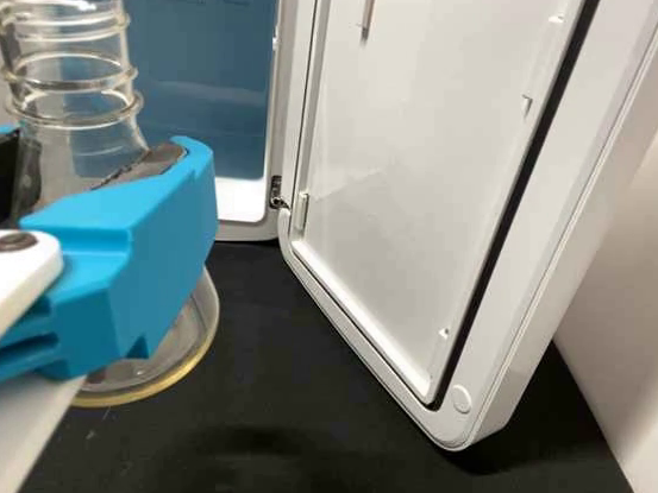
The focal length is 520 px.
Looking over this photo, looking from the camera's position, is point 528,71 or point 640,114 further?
point 528,71

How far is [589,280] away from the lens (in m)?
0.405

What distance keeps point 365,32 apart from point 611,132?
7.23 inches

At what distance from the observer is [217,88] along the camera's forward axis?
64.0cm

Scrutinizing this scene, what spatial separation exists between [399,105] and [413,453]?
0.218 meters

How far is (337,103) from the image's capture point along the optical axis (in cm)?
38.0

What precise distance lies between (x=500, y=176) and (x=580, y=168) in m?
0.043

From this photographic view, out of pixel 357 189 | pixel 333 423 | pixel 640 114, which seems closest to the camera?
pixel 640 114

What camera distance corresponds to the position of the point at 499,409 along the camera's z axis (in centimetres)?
29.6

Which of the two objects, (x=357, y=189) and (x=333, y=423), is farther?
(x=357, y=189)

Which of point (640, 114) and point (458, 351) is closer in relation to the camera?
point (640, 114)

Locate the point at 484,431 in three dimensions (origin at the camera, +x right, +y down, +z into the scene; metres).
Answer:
(0.091, 0.109, 0.304)

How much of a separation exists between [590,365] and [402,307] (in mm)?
161

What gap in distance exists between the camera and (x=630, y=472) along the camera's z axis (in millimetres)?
337

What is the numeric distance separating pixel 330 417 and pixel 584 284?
226mm

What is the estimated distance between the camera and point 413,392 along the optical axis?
1.117ft

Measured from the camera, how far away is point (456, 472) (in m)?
0.320

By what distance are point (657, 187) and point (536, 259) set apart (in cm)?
16.4

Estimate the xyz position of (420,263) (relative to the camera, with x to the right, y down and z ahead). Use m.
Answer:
(0.057, 0.010, 0.321)

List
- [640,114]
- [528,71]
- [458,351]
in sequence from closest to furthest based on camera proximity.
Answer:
[640,114] < [528,71] < [458,351]

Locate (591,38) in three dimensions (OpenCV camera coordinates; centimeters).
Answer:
(10.3, -8.2, 20.7)

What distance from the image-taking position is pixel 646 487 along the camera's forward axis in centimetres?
32.1

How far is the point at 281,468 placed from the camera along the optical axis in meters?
0.307
